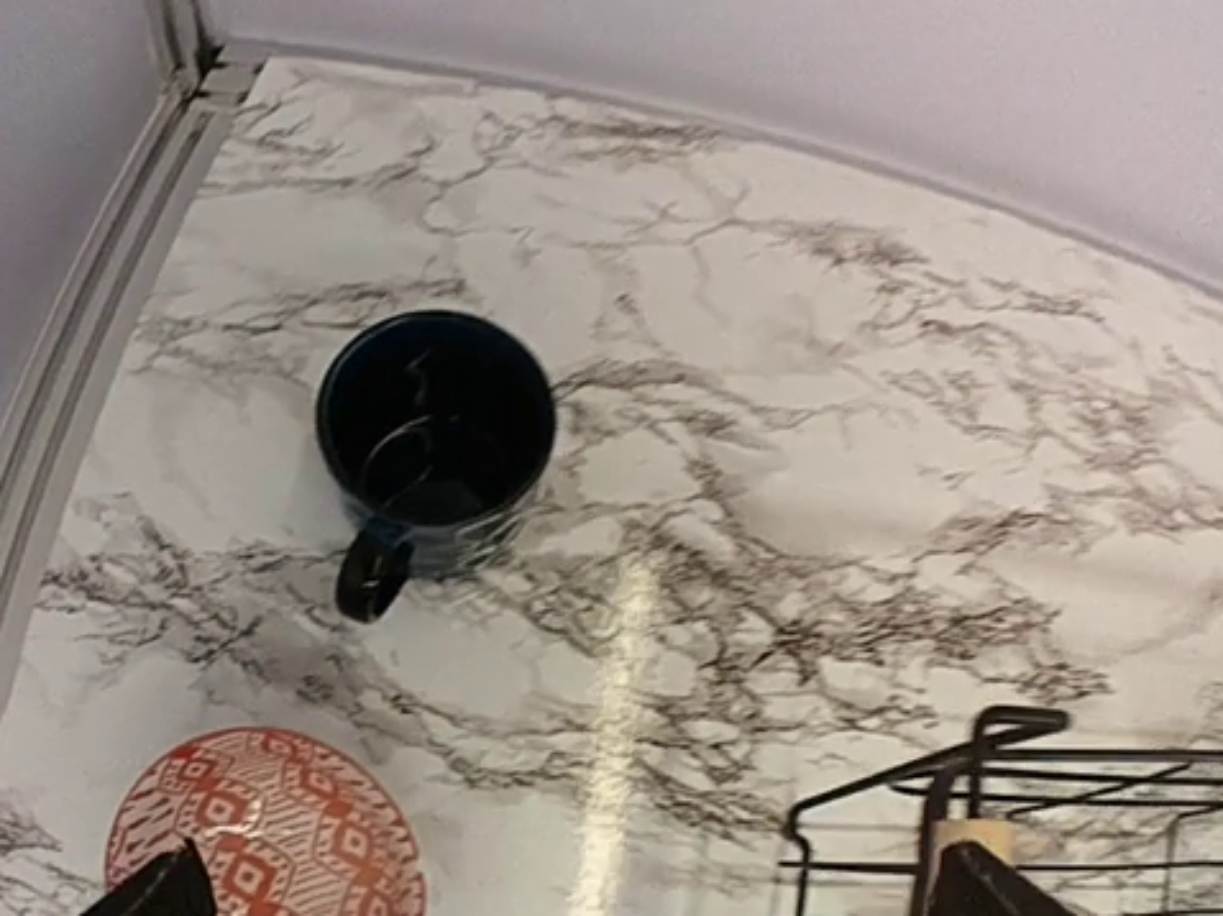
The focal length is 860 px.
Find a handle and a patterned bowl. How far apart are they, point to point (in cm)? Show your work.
Handle: pixel (372, 582), depth ≈ 29.9 cm
Patterned bowl: pixel (308, 850), depth ≈ 28.6 cm
Gap across the image ≈ 10.3 cm
Depth gap = 29.9 - 28.6 = 1.3 cm
Distance = sqrt(gap across the image^2 + depth gap^2) = sqrt(10.3^2 + 1.3^2) = 10.4 cm
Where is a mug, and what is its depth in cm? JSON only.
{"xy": [433, 402], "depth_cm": 36.2}
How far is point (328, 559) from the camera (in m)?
0.374
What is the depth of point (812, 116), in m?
0.519
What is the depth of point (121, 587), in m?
0.354
